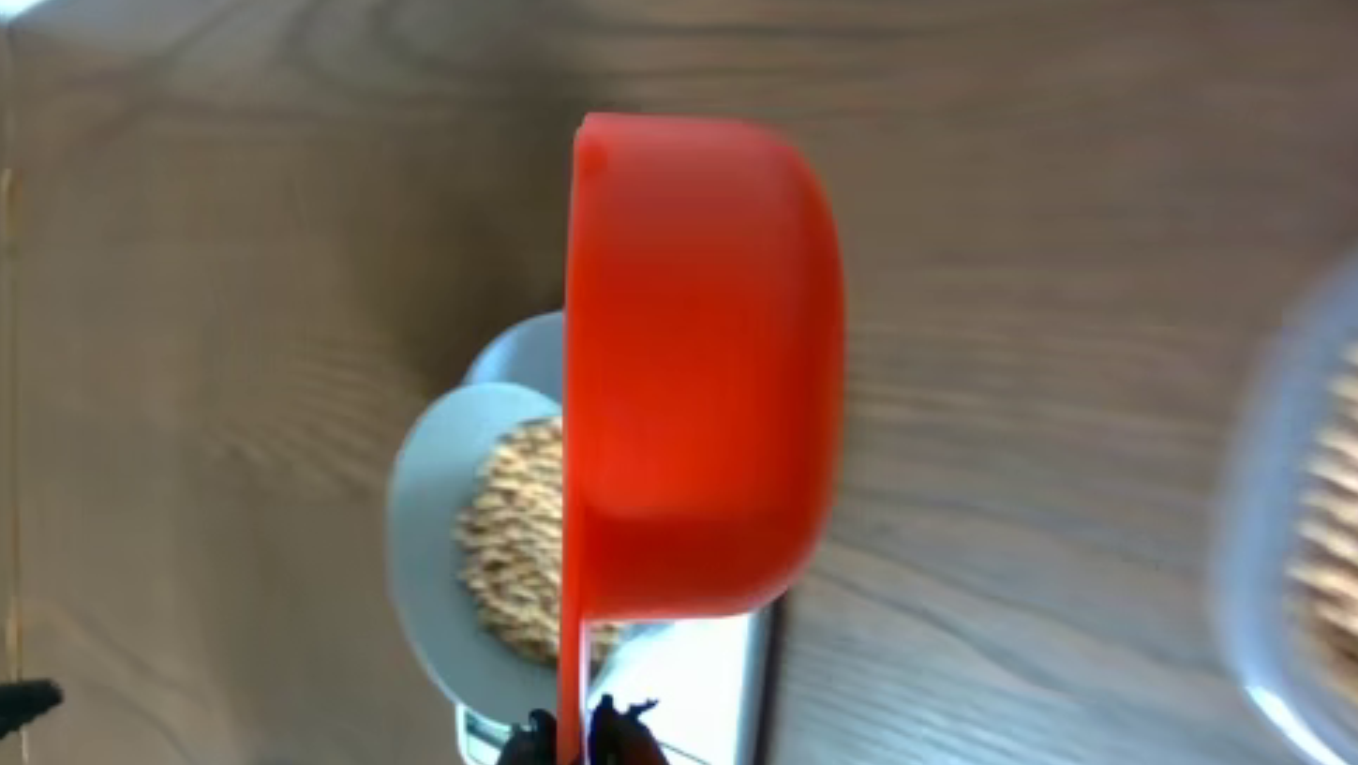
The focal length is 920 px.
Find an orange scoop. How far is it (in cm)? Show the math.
Position in the image: (704, 392)
Edges: (566, 440), (836, 446)
Apparent size = sqrt((836 - 566)**2 + (446 - 440)**2) = 270 px
Real size ~ 2.8 cm
Distance from the camera = focal length * real size / apparent size = 920 * 2.8 / 270 = 9.5 cm
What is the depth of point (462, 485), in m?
0.360
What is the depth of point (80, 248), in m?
0.759
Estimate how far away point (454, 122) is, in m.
0.434
